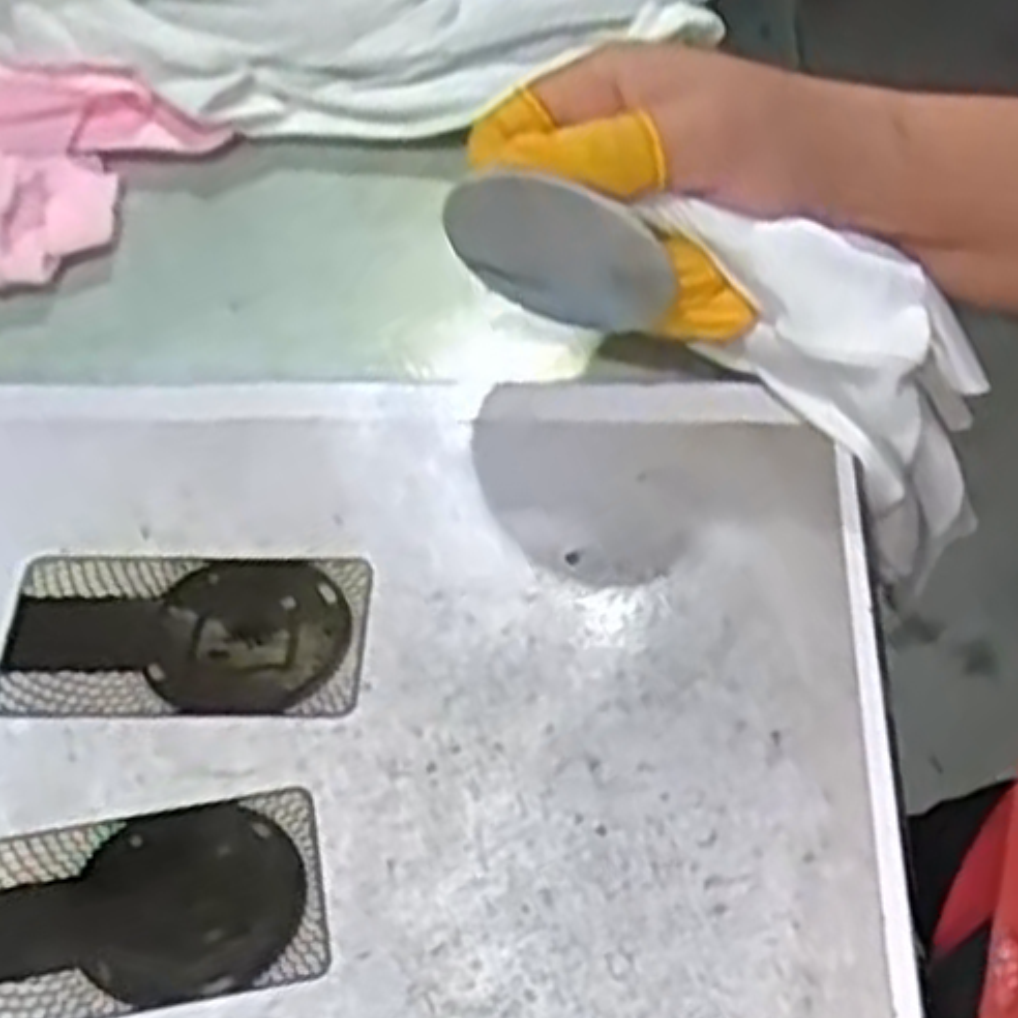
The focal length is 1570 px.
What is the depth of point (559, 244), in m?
0.405
